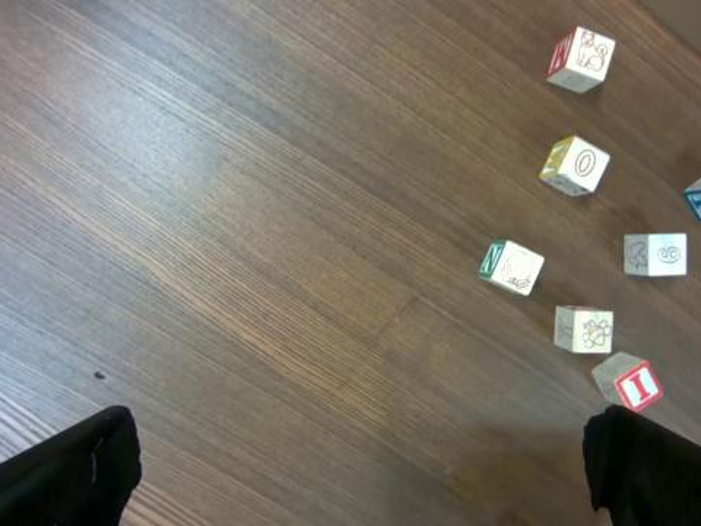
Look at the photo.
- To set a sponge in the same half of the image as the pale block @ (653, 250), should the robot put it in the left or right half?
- Right.
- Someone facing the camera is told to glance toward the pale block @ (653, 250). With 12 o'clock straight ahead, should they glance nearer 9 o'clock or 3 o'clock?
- 9 o'clock.
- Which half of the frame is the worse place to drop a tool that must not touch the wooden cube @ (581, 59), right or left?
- Right.
